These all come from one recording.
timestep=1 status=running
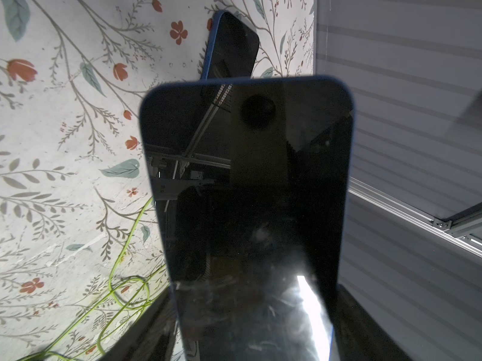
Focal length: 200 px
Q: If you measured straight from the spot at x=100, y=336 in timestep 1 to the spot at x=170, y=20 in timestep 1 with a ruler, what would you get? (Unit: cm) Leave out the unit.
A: 34.7
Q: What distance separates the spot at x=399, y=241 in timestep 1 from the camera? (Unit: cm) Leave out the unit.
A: 61.7
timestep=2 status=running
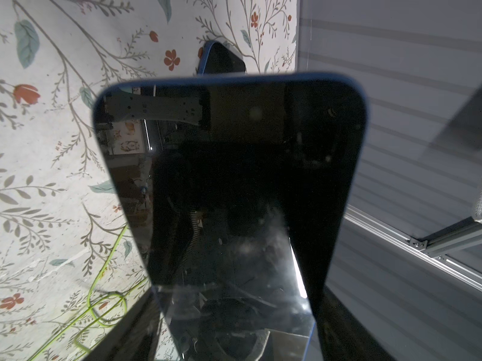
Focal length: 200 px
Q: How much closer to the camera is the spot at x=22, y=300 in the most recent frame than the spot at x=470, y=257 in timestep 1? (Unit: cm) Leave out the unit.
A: 38.3
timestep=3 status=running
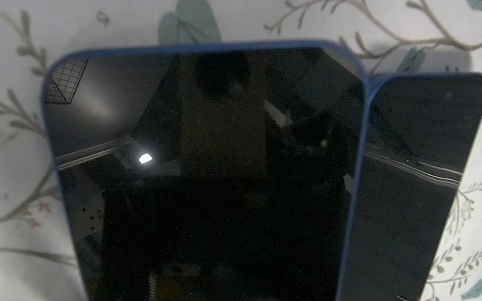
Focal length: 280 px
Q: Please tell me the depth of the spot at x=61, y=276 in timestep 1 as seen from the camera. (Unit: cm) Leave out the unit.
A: 19.6
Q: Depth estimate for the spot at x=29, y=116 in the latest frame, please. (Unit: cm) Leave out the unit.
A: 6.5
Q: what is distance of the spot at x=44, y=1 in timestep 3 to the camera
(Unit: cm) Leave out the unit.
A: 6.3
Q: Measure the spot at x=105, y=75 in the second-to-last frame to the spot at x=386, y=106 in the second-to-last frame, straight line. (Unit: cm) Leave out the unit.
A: 46.4
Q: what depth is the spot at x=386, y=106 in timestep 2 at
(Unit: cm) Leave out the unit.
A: 40.2
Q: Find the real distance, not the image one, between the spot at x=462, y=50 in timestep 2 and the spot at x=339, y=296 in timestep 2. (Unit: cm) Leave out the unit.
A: 60.9
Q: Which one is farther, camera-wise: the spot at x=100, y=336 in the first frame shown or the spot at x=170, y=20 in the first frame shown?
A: spot at x=100, y=336 in the first frame shown
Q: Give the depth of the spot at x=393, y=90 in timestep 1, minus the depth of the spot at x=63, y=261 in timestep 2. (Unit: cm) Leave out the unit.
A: 20.4
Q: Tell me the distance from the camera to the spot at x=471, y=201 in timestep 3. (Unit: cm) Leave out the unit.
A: 17.8
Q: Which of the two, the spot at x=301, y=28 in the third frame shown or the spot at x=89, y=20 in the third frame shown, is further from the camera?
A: spot at x=301, y=28 in the third frame shown
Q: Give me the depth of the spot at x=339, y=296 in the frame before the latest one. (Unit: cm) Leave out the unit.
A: 63.2
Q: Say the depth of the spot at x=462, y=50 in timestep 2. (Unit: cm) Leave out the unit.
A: 28.6
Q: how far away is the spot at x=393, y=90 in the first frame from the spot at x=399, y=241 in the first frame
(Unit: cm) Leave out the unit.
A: 46.5
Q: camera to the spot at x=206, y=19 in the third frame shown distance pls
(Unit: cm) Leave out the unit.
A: 8.2
